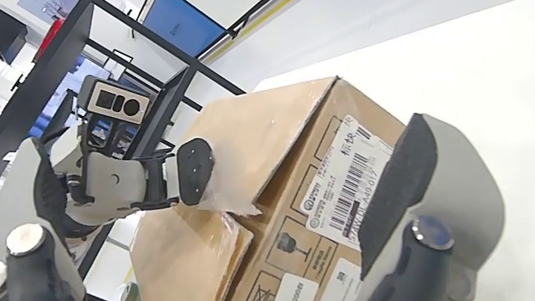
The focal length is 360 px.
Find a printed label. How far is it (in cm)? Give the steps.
Location: (347, 186)
Edges: (324, 236), (372, 134)
Size in pixels = sqrt((372 - 324)^2 + (236 - 134)^2) = 113 px
Real size ≈ 8.1 cm
Distance from the camera = focal length * real size / size in pixels = 360 * 8.1 / 113 = 25.8 cm
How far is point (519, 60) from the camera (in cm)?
31.0
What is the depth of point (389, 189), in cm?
9.0
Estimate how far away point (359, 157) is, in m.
0.260
